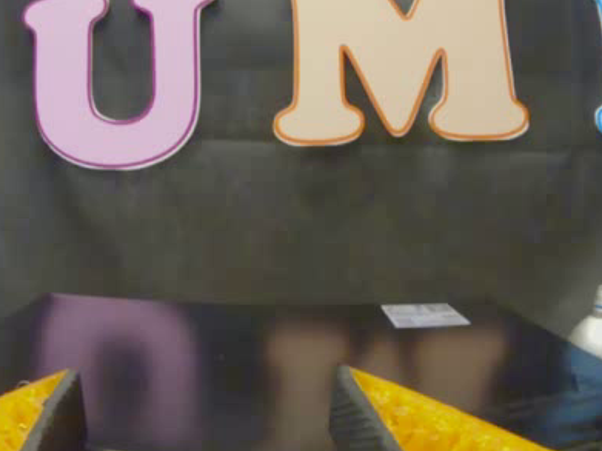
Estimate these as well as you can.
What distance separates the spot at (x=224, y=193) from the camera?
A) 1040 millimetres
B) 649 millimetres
B) 649 millimetres
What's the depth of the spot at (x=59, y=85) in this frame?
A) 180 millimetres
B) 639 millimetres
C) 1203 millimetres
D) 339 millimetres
B) 639 millimetres
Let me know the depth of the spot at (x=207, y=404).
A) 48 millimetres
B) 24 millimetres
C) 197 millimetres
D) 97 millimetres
C) 197 millimetres
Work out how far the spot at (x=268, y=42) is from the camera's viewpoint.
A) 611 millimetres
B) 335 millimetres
A) 611 millimetres
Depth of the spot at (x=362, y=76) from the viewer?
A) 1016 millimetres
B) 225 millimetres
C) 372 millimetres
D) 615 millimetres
D) 615 millimetres
